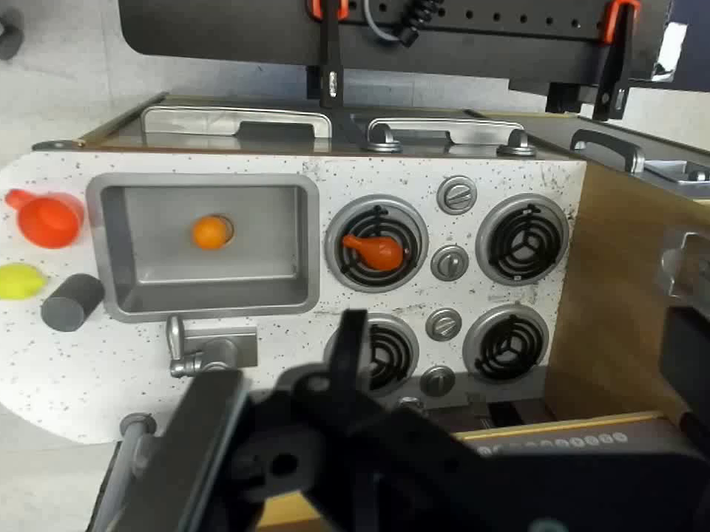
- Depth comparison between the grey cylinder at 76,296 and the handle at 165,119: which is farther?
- The handle is further away.
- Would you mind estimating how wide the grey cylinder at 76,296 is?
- It's about 1.8 inches across.
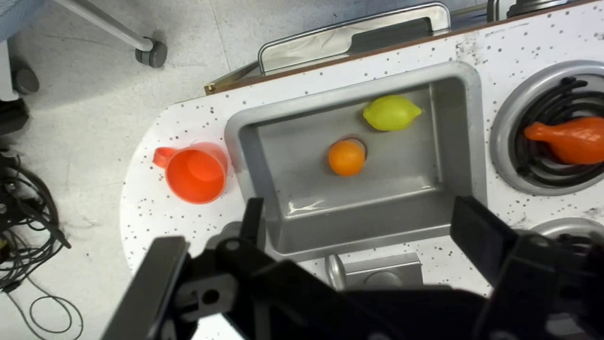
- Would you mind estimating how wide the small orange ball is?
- It's about 1.6 inches across.
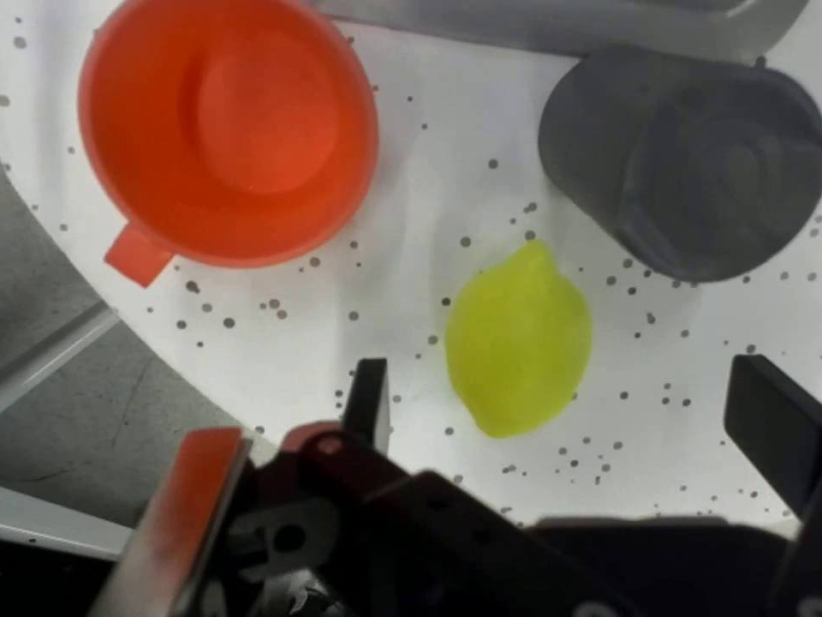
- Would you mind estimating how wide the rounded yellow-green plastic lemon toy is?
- It's about 1.8 inches across.
